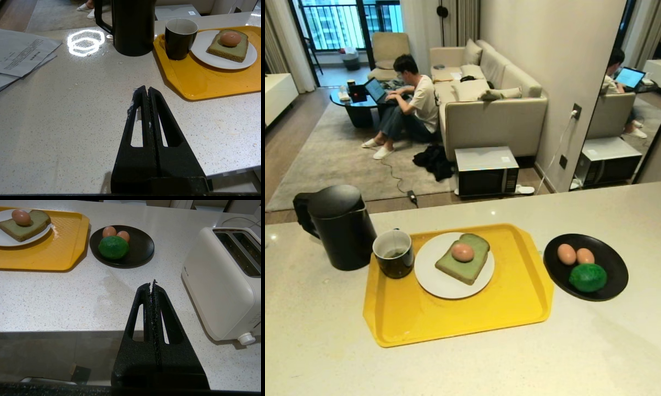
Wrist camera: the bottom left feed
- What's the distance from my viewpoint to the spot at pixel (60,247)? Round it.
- 53 cm
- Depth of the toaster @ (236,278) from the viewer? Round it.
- 30 cm
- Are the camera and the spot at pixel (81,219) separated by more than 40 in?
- no
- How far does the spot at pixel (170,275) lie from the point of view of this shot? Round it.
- 51 cm
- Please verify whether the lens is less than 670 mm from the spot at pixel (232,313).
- yes
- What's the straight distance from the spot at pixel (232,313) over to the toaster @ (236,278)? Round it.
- 6 cm
